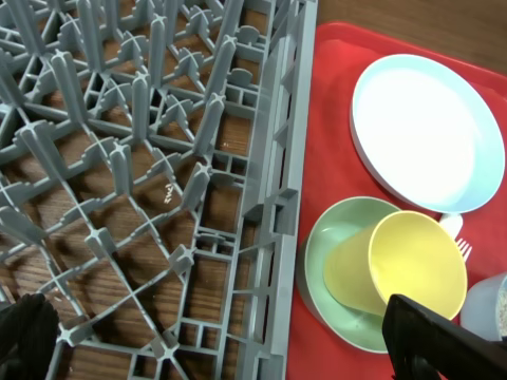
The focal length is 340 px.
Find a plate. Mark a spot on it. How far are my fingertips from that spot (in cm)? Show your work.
Where the fingertips would meet: at (217, 312), depth ≈ 9.5 cm
Plate: at (425, 128), depth ≈ 38.1 cm
Forward = object depth − fingertip depth = 38.1 − 9.5 = 28.6 cm
Right of the fingertips ≈ 23.0 cm
Down from the fingertips ≈ -10.4 cm
Distance = √(forward² + right² + down²) = √(28.6² + 23.0² + (-10.4)²) = 38.1 cm
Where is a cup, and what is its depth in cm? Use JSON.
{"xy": [399, 259], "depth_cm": 27.2}
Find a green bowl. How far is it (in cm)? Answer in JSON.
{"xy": [359, 211], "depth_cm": 29.8}
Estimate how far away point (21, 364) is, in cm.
8.2
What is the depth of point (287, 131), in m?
0.242
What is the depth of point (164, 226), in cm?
28.6
